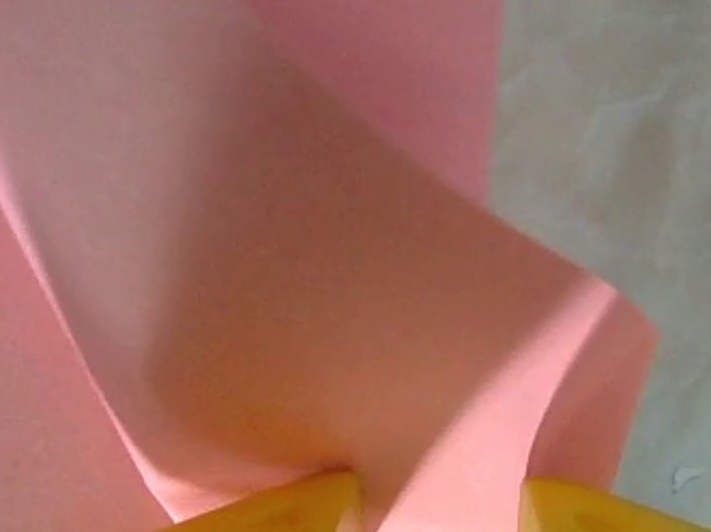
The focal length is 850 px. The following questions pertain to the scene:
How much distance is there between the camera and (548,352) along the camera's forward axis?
0.102 m

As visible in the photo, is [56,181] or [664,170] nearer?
[56,181]

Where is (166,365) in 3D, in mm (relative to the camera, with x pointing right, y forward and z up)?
(-17, 79, -9)

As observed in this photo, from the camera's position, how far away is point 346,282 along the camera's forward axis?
84 mm

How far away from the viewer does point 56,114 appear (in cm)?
6.7

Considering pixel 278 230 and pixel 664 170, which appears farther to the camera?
pixel 664 170

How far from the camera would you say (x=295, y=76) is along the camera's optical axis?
7.4 centimetres

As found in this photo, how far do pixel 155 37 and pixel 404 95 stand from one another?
31 millimetres

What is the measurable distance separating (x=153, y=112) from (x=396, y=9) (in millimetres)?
30

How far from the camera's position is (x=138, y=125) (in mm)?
69

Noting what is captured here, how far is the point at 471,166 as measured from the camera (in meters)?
0.101

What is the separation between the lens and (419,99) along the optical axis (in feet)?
0.301

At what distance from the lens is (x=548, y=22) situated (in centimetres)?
11.0

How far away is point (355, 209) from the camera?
82mm

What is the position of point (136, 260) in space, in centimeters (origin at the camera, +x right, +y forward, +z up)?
(-1.8, 7.3, 0.1)

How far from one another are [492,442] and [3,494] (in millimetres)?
52

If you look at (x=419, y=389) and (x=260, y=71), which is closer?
(x=260, y=71)

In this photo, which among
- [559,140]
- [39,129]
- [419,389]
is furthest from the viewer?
[559,140]

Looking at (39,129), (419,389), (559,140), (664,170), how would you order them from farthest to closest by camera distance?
(664,170), (559,140), (419,389), (39,129)

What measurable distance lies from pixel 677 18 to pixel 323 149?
8.3cm

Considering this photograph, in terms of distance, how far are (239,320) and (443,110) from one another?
34 mm

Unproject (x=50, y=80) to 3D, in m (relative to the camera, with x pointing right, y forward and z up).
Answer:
(-0.023, 0.066, 0.014)

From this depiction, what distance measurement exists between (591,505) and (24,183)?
0.193ft
